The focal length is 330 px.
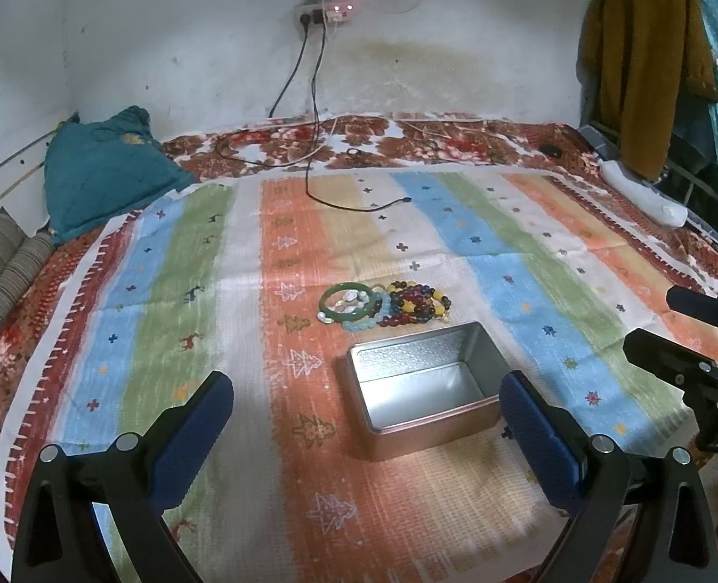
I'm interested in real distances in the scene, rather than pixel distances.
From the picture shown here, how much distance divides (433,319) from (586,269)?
14.00 inches

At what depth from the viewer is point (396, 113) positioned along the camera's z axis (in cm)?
102.9

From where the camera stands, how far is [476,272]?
48.3 centimetres

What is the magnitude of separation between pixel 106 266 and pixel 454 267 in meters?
0.625

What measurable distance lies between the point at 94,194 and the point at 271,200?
0.475 meters

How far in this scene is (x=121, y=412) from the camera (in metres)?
0.279

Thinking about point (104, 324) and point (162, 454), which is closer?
point (162, 454)

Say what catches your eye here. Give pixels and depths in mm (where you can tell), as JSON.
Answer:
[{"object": "white roll", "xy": [644, 194]}, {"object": "pale blue bead bracelet", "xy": [363, 323]}, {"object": "green bangle", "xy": [348, 299]}, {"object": "black cable", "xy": [369, 210]}, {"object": "open silver metal tin", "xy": [421, 394], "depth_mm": 328}, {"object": "striped cloth", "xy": [158, 306], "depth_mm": 411}]

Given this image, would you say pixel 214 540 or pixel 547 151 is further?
pixel 547 151

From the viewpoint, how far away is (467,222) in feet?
2.016

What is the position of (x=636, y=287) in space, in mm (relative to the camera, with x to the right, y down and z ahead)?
(548, -4, 476)

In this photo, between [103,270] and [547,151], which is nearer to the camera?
[103,270]

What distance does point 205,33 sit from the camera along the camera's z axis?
719mm

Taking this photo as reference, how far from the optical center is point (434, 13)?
798 mm

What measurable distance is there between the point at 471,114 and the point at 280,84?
716 mm

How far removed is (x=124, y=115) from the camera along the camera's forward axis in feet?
2.574

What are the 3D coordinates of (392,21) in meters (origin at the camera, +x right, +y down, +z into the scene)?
(0.104, -0.893, 0.809)

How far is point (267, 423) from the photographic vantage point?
290 mm
